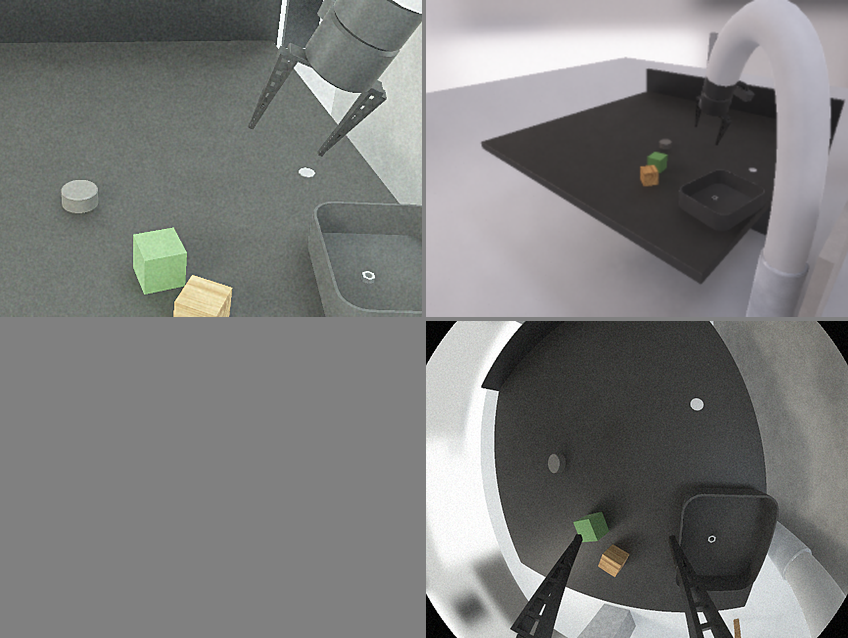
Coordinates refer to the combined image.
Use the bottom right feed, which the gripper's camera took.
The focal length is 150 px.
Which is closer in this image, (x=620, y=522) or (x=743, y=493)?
(x=743, y=493)

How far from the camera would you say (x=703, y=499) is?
0.225 m

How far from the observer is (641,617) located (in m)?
1.120

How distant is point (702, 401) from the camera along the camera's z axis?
206mm

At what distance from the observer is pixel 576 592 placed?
55.72 inches

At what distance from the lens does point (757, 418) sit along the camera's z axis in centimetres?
39.8

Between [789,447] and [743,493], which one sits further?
[789,447]

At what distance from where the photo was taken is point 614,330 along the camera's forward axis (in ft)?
0.774

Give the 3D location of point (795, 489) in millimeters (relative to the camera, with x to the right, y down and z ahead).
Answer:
(429, 28, 239)

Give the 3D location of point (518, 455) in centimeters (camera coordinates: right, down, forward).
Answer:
(-41.4, -8.4, 40.3)

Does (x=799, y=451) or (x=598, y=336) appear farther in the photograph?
(x=598, y=336)

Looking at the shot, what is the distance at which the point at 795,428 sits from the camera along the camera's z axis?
201 mm

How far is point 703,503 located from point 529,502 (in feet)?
1.635

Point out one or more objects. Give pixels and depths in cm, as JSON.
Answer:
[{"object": "block", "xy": [591, 527], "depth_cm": 25.7}, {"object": "cylinder", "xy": [556, 463], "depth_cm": 30.0}, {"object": "coin", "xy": [696, 404], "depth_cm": 21.0}, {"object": "nut", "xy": [712, 535], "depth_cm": 22.0}, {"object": "tray", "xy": [733, 533], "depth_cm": 21.2}]

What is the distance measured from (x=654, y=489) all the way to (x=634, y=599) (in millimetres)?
308

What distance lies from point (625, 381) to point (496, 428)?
2.418 ft

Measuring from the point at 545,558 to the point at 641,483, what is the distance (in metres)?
0.472

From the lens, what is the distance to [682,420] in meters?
0.224
